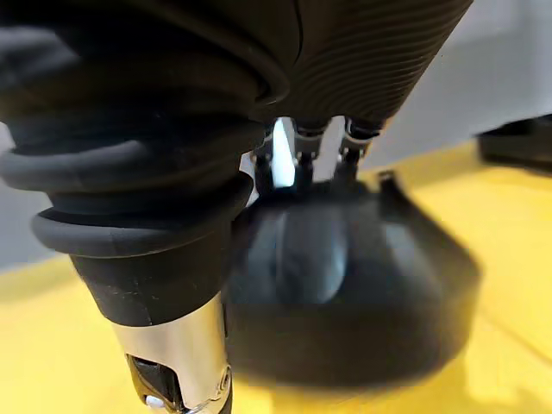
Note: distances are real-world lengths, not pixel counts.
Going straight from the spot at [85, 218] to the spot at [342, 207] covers 12.5 centimetres.
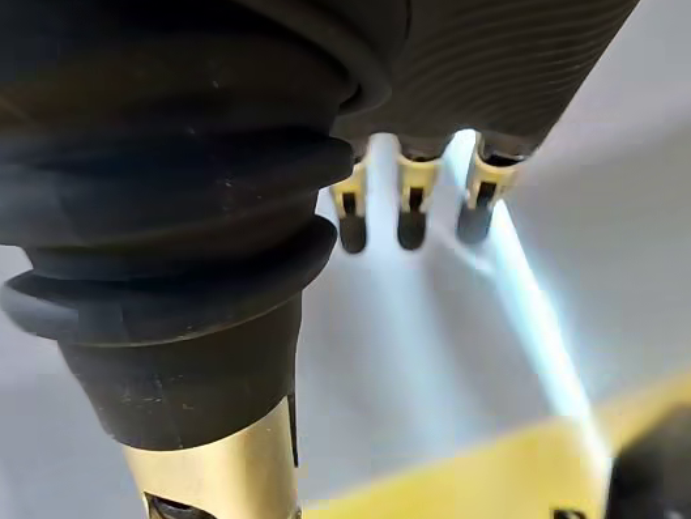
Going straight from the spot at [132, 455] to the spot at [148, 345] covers 2.8 centimetres.
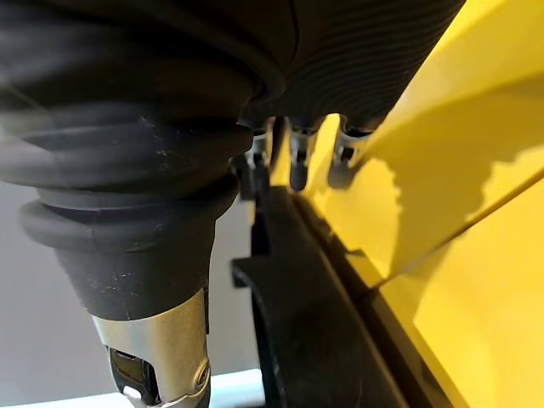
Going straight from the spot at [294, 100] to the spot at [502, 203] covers 8.6 centimetres.
